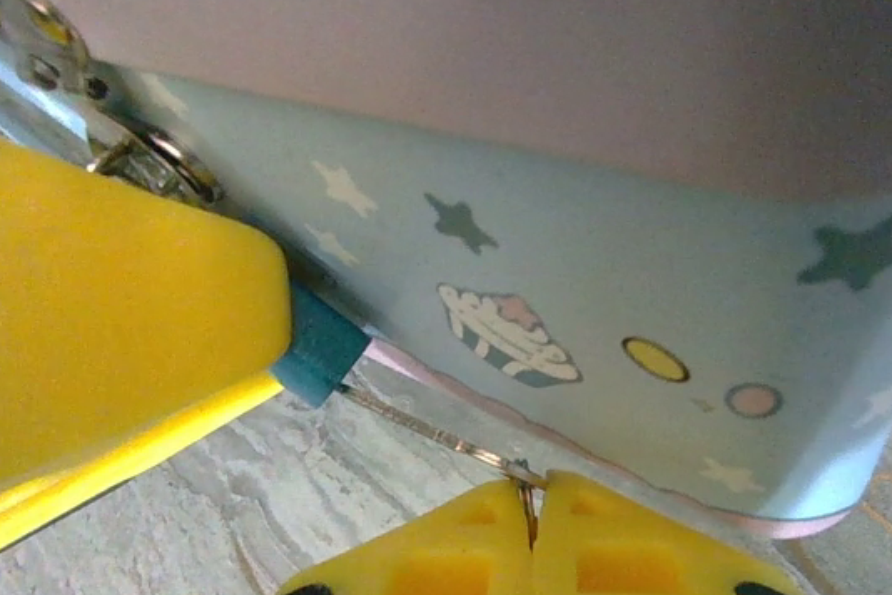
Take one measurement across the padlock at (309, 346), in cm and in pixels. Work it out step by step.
True size ≈ 1.2 cm
Edges: (283, 387), (333, 310)
Apparent size = √((333 - 283)² + (387 - 310)²) = 92 px
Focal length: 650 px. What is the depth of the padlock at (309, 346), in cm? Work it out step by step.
Depth = focal length · true size / apparent size = 650 · 1.2 / 92 = 8.5 cm
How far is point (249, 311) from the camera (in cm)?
7.1
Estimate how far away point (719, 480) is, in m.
0.071
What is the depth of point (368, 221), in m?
0.064
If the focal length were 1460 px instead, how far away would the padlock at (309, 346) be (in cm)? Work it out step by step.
Depth = focal length · true size / apparent size = 1460 · 1.2 / 92 = 19.0 cm
